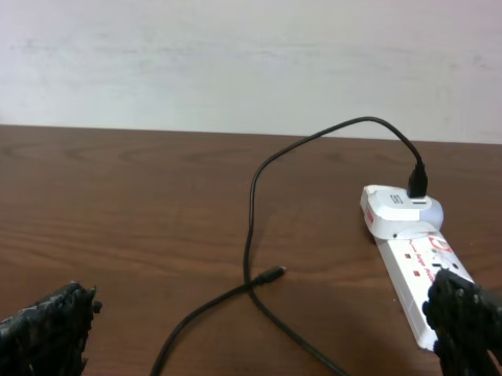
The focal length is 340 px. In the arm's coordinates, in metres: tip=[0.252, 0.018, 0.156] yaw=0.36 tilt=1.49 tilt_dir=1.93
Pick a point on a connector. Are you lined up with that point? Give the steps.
Connector: at (417, 182)
Where the gripper would land if lowered vertically: below the picture
Offset right in the picture ≈ 0.163 m
Offset up in the picture ≈ 0.224 m
Picture right, in the arm's axes = (cos(yaw), sin(yaw)) = (cos(0.36), sin(0.36)) = (0.936, 0.352)
Picture up, in the arm's axes = (-sin(yaw), cos(yaw)) = (-0.352, 0.936)
Move = offset right × picture right + offset up × picture up = 0.163 × (0.936, 0.352) + 0.224 × (-0.352, 0.936) = (0.074, 0.267) m
Goal = tip + move = (0.252, 0.018) + (0.074, 0.267) = (0.326, 0.285) m
Length of the move = √(0.074² + 0.267²) = 0.277 m
Lined up (within 0.02 m)? 0.277 ≥ 0.02, so no
